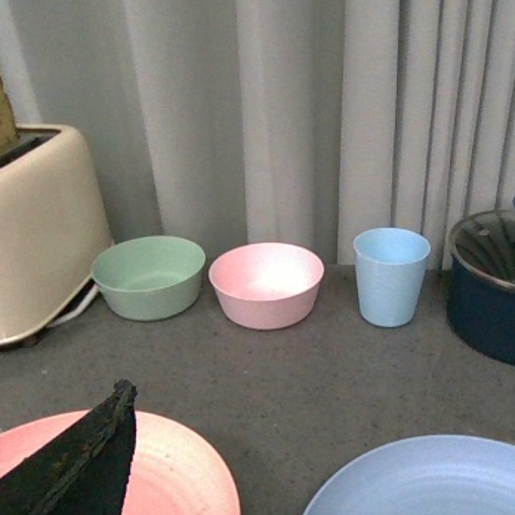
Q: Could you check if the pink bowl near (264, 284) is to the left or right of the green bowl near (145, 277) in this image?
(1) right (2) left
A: (1) right
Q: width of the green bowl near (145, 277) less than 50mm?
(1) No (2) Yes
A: (1) No
